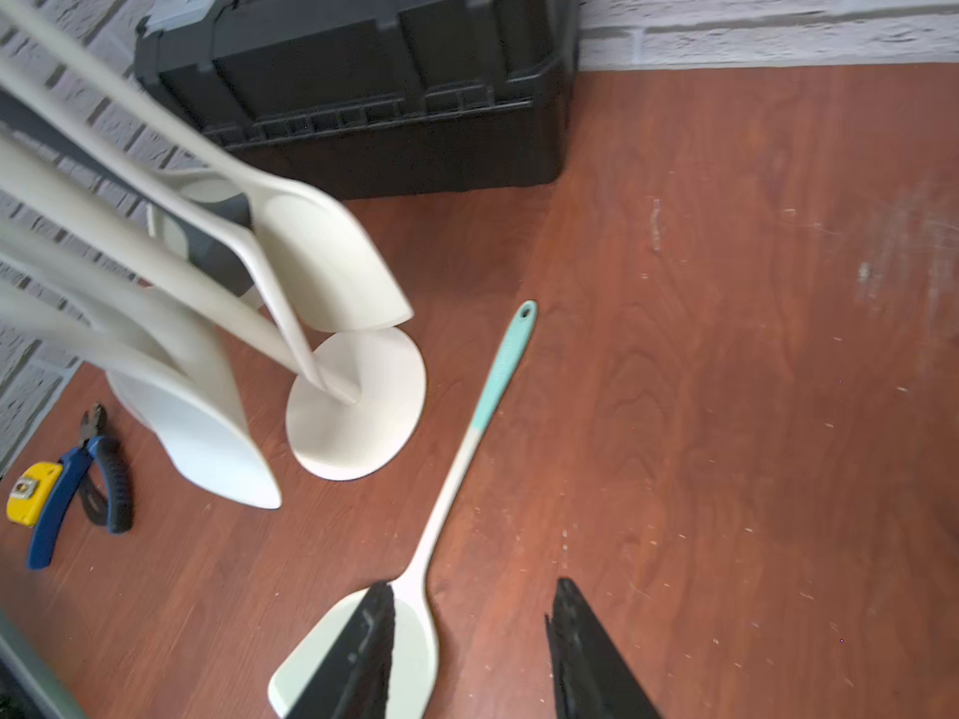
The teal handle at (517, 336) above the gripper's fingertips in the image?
Yes
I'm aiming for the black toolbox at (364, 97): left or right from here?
Left
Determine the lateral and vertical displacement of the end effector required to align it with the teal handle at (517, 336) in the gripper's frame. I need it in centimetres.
3.3 centimetres to the right and 4.4 centimetres down
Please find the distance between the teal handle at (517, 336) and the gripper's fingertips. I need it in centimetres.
Roughly 26.2 centimetres
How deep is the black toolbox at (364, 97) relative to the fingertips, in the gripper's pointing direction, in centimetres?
Roughly 34.8 centimetres
